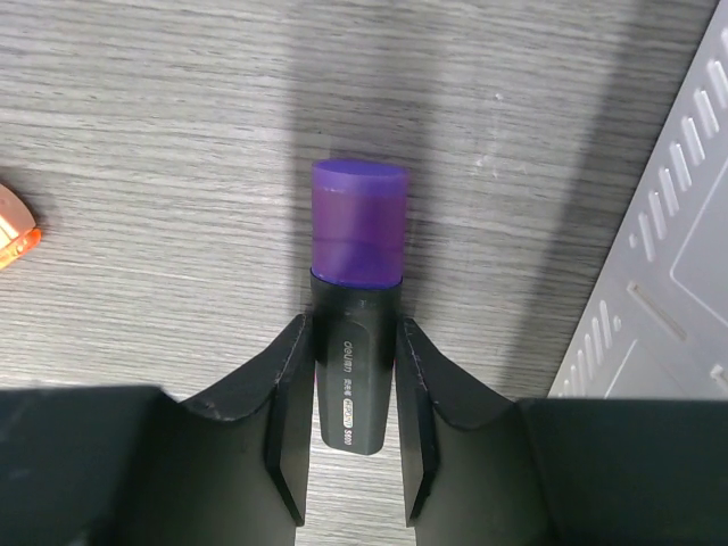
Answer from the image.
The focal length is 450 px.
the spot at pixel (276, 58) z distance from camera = 11.4 centimeters.
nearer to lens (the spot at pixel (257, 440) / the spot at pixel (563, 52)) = The spot at pixel (257, 440).
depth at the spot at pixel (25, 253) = 13.5 centimeters.
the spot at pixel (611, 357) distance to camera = 12.8 centimeters.
